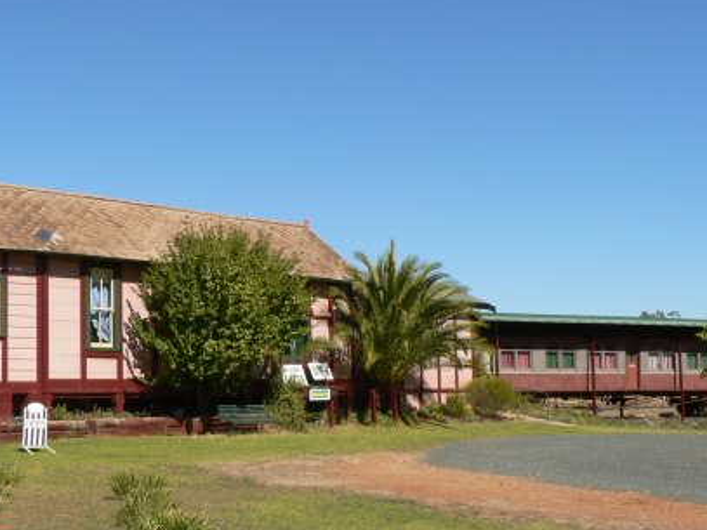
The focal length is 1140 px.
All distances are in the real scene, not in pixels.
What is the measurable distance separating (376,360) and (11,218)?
44.6ft

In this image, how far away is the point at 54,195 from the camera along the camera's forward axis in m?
33.7

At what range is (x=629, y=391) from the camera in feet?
166

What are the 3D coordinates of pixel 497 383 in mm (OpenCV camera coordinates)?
(5469, 4504, 44280)

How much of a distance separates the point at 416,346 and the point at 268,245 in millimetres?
7253

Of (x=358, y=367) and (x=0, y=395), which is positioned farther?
(x=358, y=367)

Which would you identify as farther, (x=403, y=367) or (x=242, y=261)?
(x=403, y=367)

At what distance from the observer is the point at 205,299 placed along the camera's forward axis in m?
31.5

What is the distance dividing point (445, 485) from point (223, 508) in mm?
4959

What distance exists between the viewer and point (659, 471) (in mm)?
21886

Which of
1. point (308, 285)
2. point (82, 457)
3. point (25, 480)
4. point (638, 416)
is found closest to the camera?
point (25, 480)

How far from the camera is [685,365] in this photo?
5244 cm

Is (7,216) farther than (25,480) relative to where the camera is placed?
Yes

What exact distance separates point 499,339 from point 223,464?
27304 millimetres

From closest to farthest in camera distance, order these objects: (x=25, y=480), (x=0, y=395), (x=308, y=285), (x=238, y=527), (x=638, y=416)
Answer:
(x=238, y=527) → (x=25, y=480) → (x=0, y=395) → (x=308, y=285) → (x=638, y=416)

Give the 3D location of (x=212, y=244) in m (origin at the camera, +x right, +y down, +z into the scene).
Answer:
(-3.99, -0.59, 32.06)

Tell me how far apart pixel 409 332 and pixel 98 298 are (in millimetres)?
11385

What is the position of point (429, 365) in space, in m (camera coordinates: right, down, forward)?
(2.82, 3.75, 42.95)

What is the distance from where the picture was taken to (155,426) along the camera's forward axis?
30.7 meters

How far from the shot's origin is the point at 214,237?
3324cm

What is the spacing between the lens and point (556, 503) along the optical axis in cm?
1677

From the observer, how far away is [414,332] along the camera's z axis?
127 ft

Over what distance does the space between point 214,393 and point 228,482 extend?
14171mm
